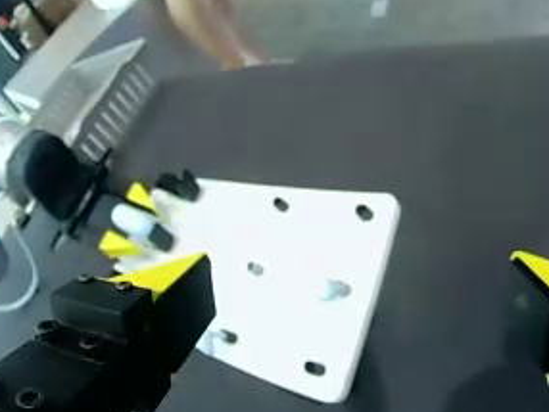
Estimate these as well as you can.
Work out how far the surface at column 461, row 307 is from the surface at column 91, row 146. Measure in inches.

21 inches.

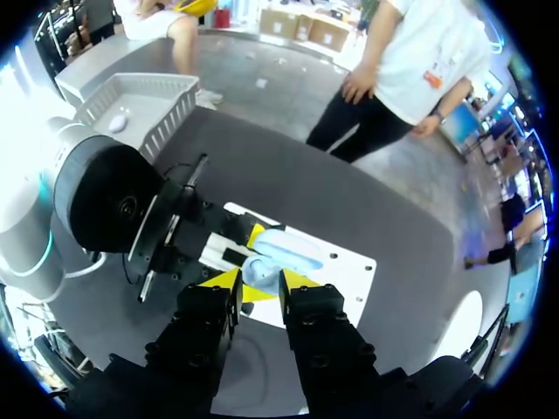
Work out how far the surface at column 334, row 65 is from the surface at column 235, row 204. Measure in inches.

106 inches.

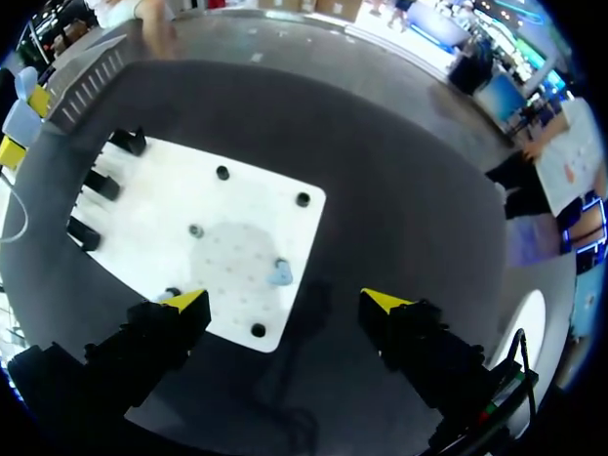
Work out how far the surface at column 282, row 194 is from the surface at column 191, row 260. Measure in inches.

4 inches.

